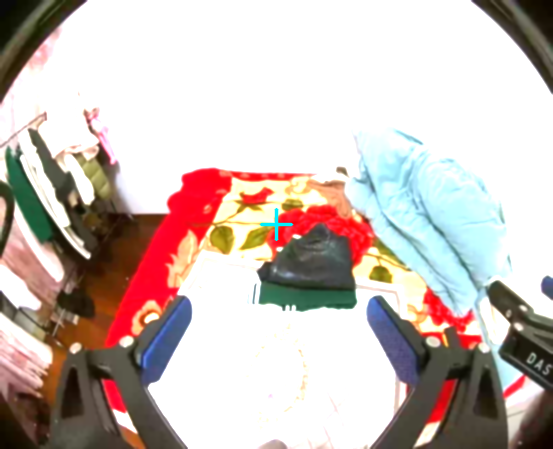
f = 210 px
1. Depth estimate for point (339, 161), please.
roughly 140.9 cm
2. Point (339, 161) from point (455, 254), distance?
roughly 100.0 cm
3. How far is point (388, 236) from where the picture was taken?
roughly 97.3 cm
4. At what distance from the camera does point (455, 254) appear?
roughly 72.9 cm
